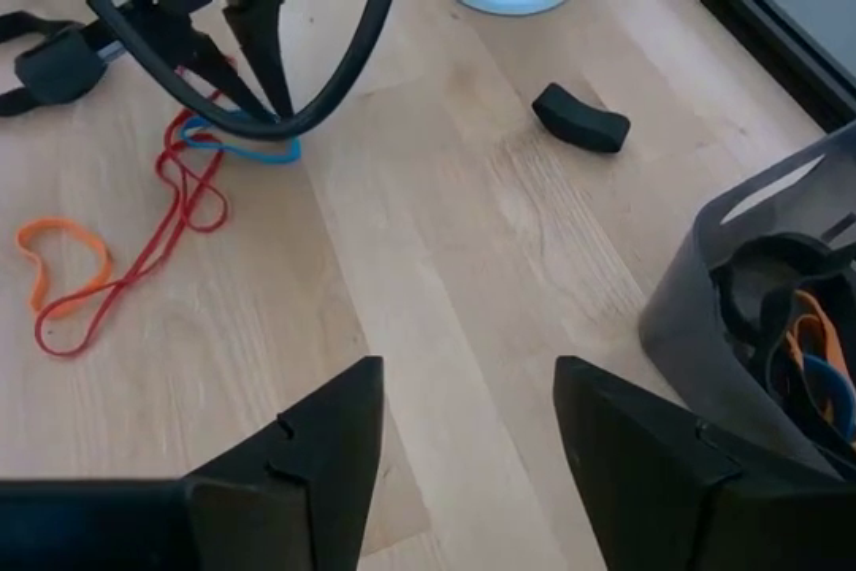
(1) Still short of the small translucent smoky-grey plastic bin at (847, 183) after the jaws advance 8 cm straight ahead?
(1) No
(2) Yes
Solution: (2) Yes
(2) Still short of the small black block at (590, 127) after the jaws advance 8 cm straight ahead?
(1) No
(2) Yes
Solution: (2) Yes
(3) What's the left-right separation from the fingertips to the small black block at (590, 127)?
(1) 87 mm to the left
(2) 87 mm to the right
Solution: (2) 87 mm to the right
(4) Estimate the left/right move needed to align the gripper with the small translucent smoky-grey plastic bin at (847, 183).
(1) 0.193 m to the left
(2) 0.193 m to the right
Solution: (2) 0.193 m to the right
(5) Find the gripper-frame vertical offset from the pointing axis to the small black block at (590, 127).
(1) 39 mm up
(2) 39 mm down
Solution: (1) 39 mm up
